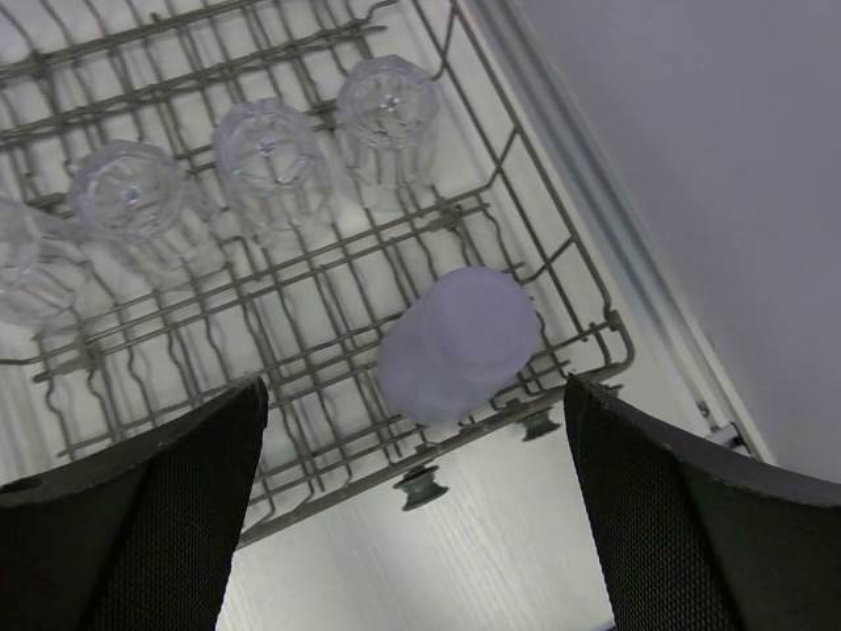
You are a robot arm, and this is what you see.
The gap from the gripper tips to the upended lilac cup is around 10.5 centimeters.
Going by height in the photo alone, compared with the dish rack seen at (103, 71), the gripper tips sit lower.
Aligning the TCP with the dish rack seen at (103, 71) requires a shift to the left.
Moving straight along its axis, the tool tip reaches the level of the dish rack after 35.0 centimeters.
